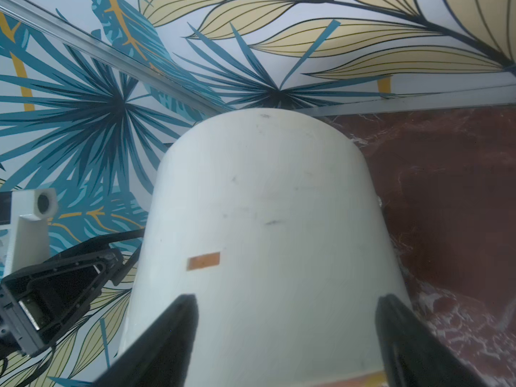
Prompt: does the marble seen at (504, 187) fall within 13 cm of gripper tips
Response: Nope

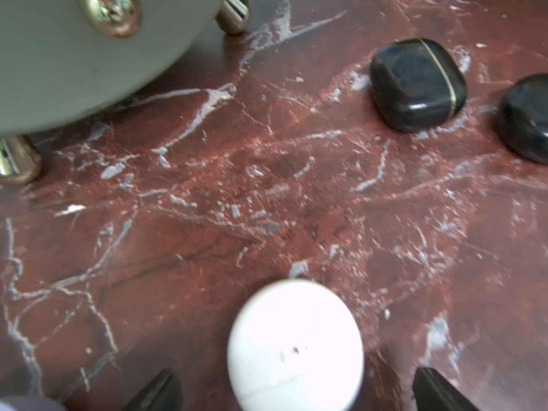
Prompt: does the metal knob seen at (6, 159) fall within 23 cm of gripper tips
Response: Yep

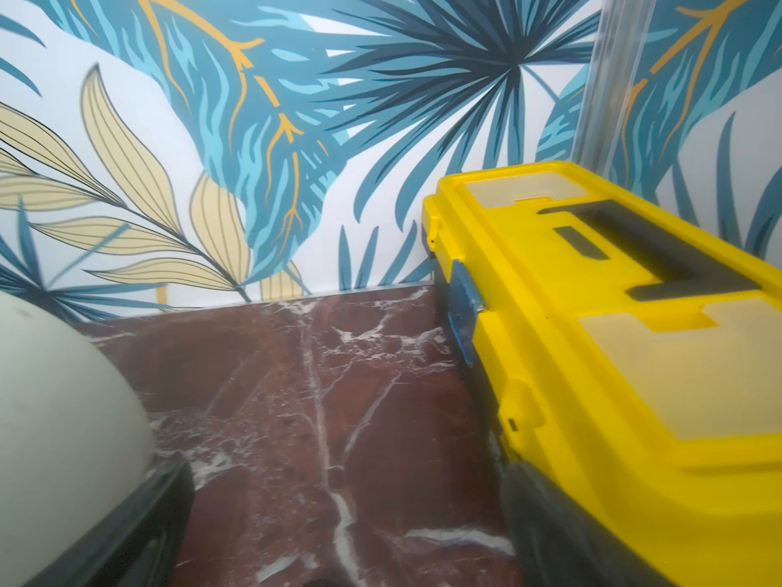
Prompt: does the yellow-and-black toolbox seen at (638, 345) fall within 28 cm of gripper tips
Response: Yep

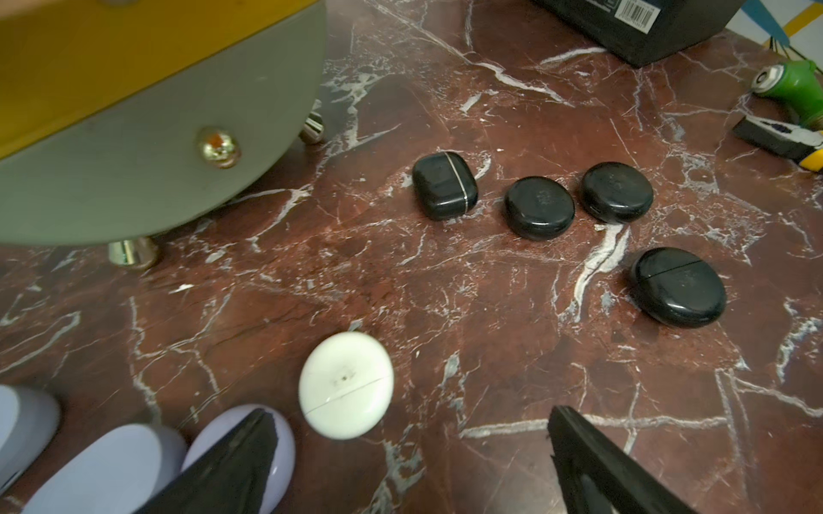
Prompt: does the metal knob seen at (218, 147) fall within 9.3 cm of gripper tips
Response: Nope

